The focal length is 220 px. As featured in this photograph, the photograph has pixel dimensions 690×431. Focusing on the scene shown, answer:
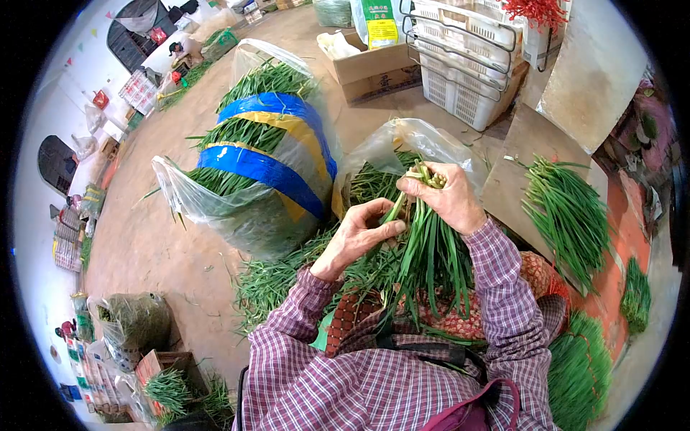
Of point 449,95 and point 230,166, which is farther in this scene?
point 449,95

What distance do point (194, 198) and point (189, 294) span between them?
36.58 inches

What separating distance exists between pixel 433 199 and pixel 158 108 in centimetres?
420.3

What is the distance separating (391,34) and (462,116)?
0.577 meters

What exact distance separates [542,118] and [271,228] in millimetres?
882

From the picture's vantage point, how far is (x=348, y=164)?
0.737 meters

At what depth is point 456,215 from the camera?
0.773 ft

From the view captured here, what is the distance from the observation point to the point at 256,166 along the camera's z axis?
43.9 centimetres

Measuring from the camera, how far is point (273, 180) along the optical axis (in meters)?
0.461

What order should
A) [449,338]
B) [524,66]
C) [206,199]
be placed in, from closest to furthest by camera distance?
1. [449,338]
2. [206,199]
3. [524,66]

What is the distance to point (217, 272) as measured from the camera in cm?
94.7

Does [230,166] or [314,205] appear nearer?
[230,166]

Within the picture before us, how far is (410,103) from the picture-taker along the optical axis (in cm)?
107.1

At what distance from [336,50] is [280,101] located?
643 millimetres

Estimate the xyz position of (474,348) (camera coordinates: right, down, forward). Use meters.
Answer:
(0.257, 0.276, 0.349)

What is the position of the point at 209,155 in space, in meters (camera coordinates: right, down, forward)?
(-0.375, -0.162, 0.484)

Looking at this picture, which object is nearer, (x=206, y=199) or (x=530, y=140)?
(x=206, y=199)

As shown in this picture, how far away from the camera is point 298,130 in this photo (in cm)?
48.0

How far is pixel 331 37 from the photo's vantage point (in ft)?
2.791

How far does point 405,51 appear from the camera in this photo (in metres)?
0.855

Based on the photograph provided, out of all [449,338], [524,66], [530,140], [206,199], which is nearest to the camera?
[449,338]

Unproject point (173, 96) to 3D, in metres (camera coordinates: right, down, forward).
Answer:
(-2.776, -1.891, 2.223)

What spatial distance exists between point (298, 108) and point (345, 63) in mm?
619
